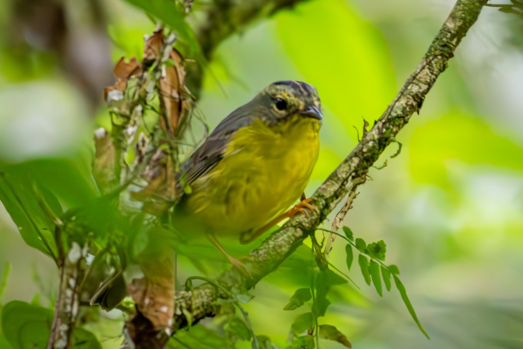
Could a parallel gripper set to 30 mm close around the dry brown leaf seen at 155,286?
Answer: yes
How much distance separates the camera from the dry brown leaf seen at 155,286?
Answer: That's 323 mm.
